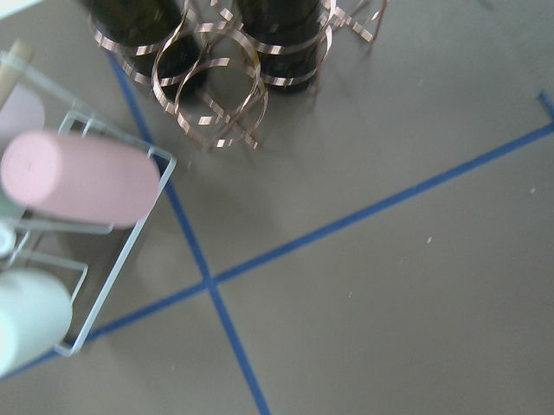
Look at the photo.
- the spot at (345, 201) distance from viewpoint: 422 millimetres
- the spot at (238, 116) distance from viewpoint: 442 millimetres
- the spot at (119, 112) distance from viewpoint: 451 millimetres
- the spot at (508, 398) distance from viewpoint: 388 millimetres
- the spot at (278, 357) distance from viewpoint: 406 millimetres
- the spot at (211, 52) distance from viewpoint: 451 millimetres
